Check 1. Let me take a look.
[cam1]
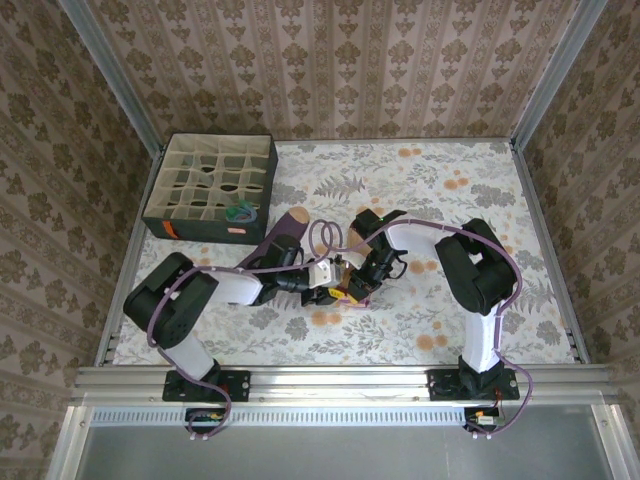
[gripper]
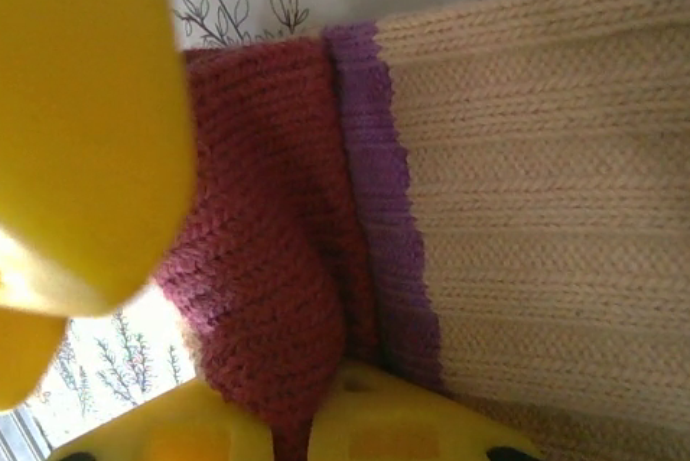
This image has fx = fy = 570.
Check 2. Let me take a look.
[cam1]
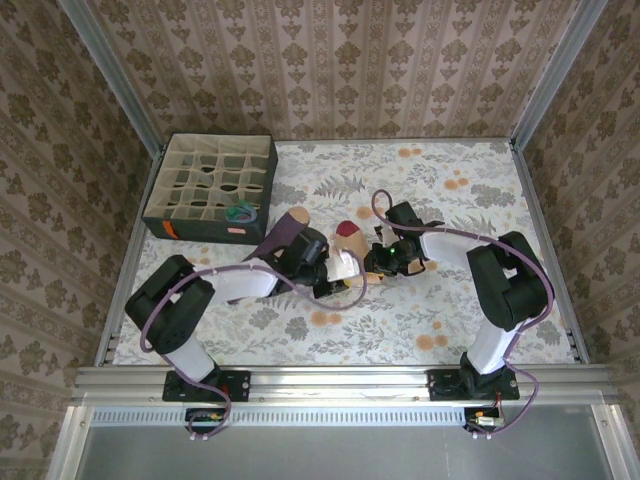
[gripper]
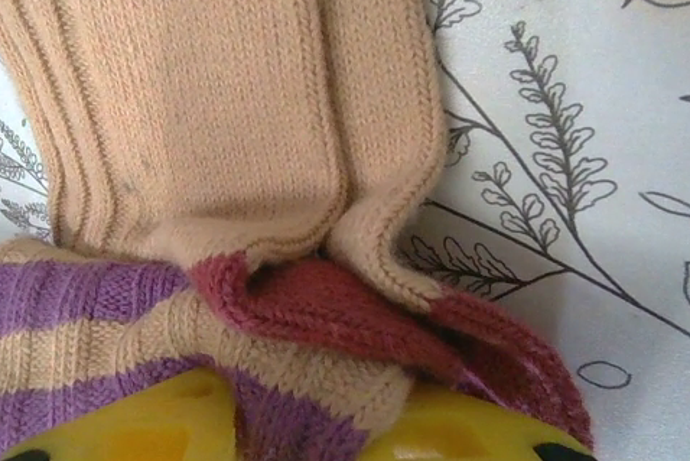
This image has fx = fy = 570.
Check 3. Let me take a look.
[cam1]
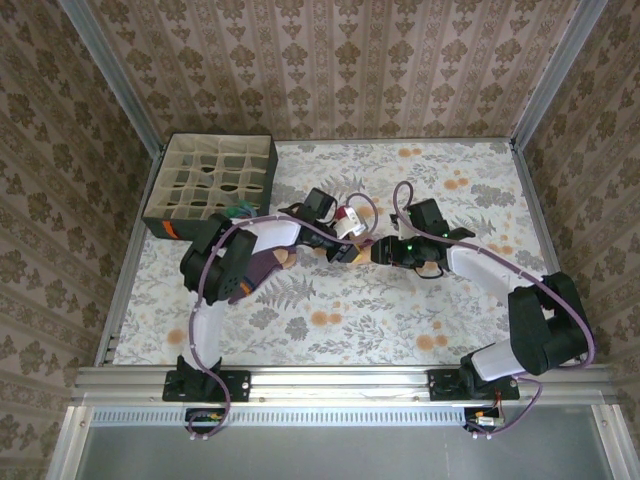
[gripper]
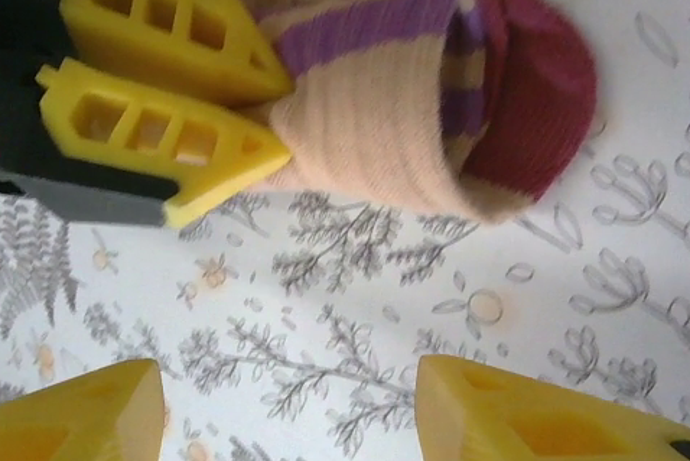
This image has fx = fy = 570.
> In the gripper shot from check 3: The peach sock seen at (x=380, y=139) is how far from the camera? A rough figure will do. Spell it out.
Twelve centimetres.
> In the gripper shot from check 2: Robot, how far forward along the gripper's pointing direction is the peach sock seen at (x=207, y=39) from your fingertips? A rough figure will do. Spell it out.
Two centimetres.
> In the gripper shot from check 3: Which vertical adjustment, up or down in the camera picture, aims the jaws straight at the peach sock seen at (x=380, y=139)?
Up.
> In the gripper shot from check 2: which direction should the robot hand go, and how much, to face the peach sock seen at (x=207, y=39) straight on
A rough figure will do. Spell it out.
Left one centimetre, then up five centimetres.
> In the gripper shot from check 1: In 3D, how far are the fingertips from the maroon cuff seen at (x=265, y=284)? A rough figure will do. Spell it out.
Three centimetres.
